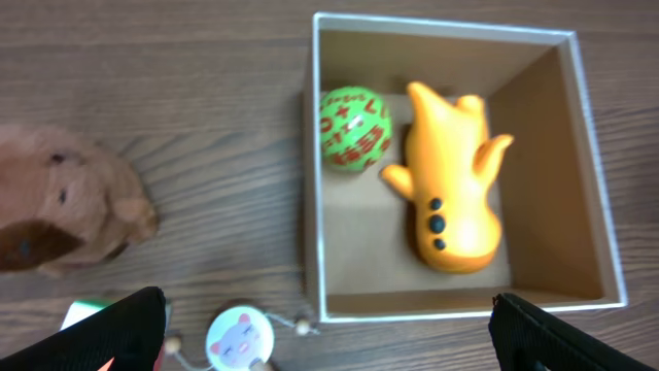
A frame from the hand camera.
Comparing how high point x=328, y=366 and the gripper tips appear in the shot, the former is lower.
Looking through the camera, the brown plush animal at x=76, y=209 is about 0.179 m away.
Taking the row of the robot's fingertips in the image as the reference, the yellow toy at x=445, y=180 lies above it.
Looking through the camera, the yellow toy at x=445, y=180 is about 0.248 m away.
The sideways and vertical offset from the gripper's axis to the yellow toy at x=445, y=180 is 0.085 m to the right and 0.033 m down.
